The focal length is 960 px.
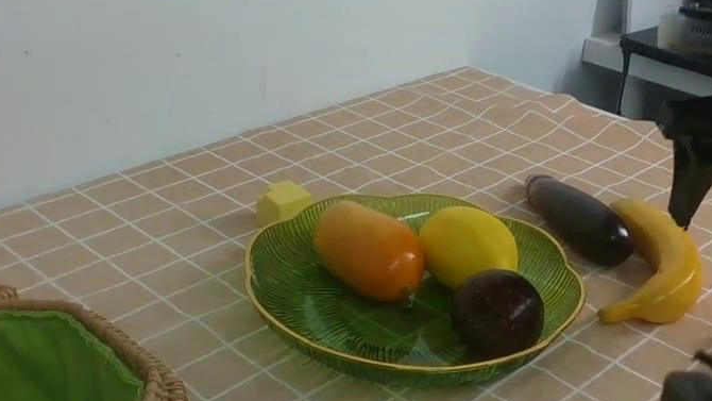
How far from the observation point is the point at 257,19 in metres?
0.976

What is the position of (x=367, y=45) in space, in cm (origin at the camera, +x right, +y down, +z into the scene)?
(1.3, -18.0, 111.2)

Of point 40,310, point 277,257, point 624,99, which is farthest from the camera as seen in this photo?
point 624,99

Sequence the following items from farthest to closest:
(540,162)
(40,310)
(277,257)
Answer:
(540,162)
(277,257)
(40,310)

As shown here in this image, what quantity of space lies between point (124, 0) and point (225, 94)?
16.6 cm

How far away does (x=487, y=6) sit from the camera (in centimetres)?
124.1

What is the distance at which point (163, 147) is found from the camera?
95.4 centimetres

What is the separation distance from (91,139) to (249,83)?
0.186 m

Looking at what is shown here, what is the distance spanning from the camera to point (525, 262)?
0.740 meters

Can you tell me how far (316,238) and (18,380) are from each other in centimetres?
28.3

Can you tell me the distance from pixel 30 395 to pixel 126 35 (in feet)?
1.445

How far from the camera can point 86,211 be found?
861 mm

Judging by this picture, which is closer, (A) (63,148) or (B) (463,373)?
(B) (463,373)

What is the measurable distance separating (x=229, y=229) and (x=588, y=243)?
30.8cm

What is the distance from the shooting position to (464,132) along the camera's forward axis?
1079 mm

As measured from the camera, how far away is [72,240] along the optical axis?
0.807 meters

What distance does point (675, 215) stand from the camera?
0.664m

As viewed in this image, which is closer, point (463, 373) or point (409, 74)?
point (463, 373)

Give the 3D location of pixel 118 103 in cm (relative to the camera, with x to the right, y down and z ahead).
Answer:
(-22.2, -9.0, 89.5)

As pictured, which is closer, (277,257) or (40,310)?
(40,310)

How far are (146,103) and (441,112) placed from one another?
0.367m

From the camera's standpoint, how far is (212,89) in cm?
97.1

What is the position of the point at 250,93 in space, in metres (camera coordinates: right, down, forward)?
(-0.111, -0.113, 1.009)
